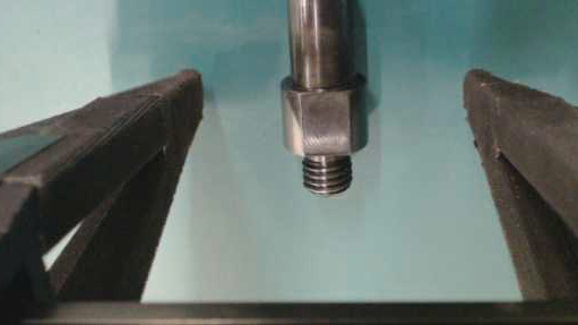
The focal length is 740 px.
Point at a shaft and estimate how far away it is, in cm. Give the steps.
Location: (319, 88)
Endpoints: (289, 48), (357, 48)
Size in pixels = 357 - 289 = 68 px
Actual size ~ 1.5 cm
Distance = focal length * actual size / size in pixels = 740 * 1.5 / 68 = 16.3 cm
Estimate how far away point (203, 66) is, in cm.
16.8
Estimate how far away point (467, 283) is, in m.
0.198
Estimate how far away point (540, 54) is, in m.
0.178
